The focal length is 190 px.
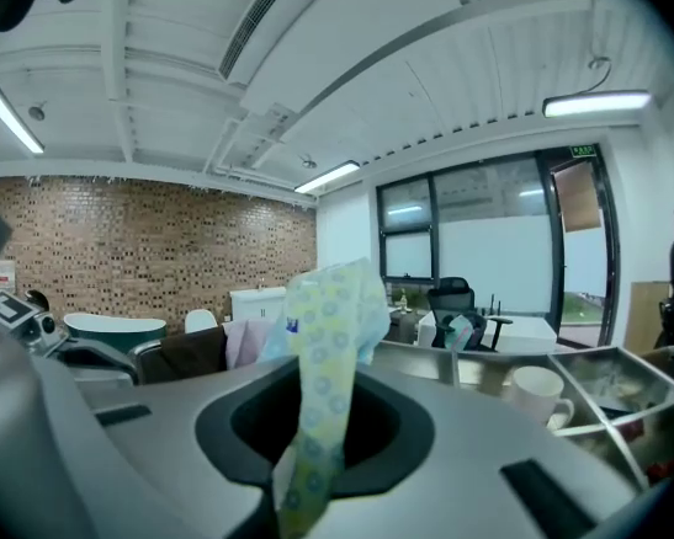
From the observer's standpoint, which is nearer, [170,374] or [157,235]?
[170,374]

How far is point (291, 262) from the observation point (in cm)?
359.0

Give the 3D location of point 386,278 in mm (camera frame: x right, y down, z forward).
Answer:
(857, 163, 3221)

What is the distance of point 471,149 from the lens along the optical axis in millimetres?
2034

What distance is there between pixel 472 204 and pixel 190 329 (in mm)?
4216

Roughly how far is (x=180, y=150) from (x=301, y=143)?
1.787 m

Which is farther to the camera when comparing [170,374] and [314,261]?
[314,261]

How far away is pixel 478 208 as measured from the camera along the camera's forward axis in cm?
224.4

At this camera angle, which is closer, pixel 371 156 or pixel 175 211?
pixel 175 211

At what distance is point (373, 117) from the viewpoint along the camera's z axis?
1818 mm

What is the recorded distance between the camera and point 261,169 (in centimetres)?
272.5

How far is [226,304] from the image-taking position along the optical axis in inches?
108.83

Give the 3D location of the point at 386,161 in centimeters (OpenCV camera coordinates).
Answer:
(80.8, -170.0, 268.1)

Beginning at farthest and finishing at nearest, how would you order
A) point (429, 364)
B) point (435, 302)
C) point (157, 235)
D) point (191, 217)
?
point (191, 217) → point (157, 235) → point (435, 302) → point (429, 364)

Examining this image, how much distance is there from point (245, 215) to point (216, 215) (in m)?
0.505

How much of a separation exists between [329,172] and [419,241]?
1721 millimetres

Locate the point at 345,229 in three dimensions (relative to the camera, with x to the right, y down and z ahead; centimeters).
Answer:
(16.4, -73.7, 339.1)

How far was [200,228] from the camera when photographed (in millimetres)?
2400

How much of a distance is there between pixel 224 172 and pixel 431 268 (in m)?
3.448

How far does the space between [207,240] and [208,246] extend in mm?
99

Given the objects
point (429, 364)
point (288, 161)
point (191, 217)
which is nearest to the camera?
point (429, 364)

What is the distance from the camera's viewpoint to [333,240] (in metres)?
3.609

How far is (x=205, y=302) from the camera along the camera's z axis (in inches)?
99.31
